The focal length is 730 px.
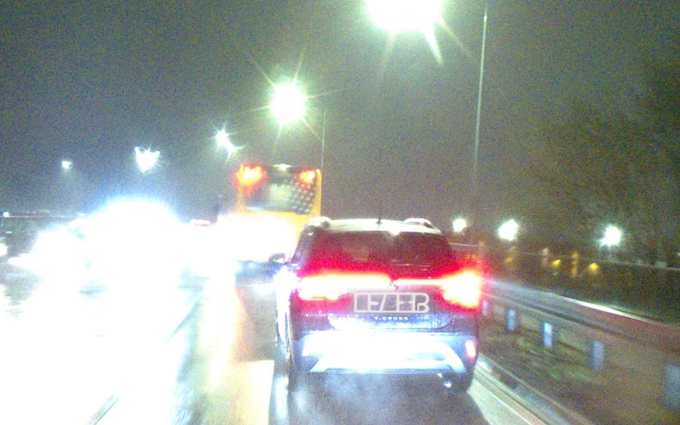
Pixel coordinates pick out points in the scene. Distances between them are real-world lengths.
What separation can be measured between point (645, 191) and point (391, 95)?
66.6 ft

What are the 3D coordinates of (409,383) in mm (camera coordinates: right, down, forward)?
(537, 1268, 5707)

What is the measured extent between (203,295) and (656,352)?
10665 mm

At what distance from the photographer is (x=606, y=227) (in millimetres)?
21304

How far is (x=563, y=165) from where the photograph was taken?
22.9 metres

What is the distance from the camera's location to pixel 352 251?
5.77 m

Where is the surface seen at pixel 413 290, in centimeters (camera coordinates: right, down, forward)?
(58, 59, 581)

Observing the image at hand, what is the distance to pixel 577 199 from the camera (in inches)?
909

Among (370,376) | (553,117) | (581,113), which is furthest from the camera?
(553,117)

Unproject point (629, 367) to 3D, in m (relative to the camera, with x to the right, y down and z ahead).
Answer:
(3.00, 1.53, 7.66)

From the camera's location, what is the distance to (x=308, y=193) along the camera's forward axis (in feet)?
69.7

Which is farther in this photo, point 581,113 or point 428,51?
point 581,113

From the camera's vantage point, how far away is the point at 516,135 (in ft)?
79.9

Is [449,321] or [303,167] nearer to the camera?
[449,321]

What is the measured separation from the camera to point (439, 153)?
19.5 feet

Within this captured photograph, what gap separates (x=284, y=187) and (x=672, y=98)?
1045 cm

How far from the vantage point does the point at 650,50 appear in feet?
69.7

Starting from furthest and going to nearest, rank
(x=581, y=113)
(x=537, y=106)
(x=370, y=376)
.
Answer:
(x=537, y=106) → (x=581, y=113) → (x=370, y=376)

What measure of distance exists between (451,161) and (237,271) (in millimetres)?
15423

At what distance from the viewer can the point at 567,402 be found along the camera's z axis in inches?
235

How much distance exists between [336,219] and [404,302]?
850mm

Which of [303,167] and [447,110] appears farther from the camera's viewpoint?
[303,167]

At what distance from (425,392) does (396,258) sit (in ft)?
3.78
